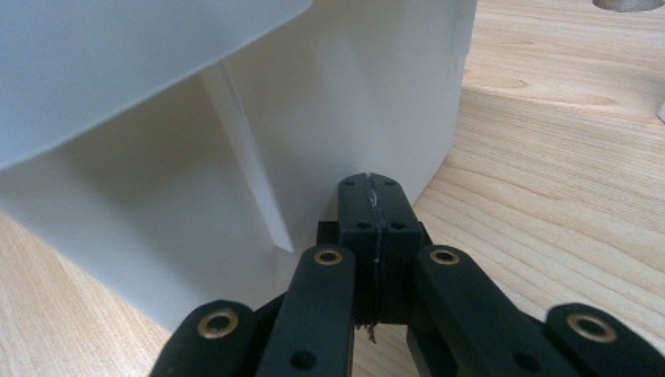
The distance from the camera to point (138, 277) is 3 inches.
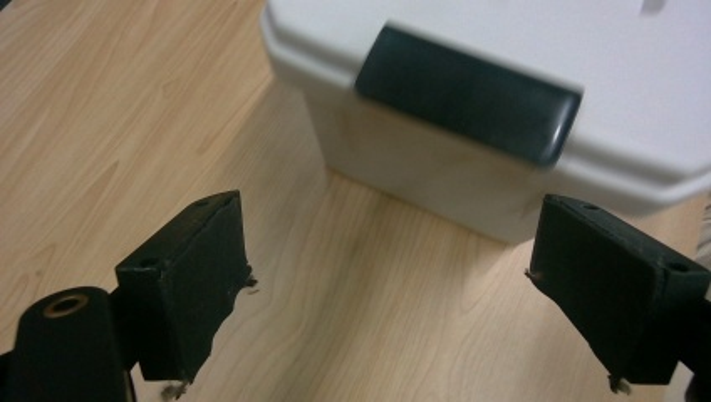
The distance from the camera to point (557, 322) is 9 inches.
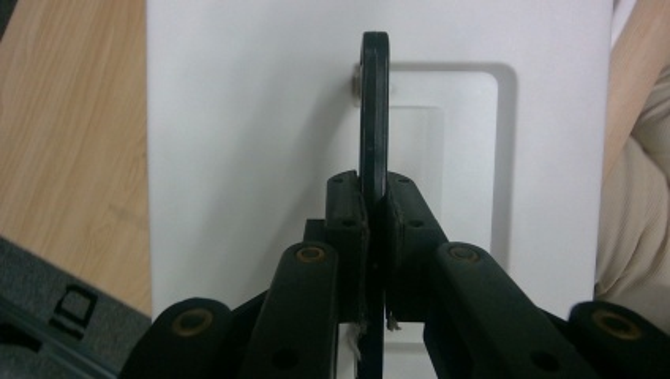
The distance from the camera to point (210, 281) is 7 inches.
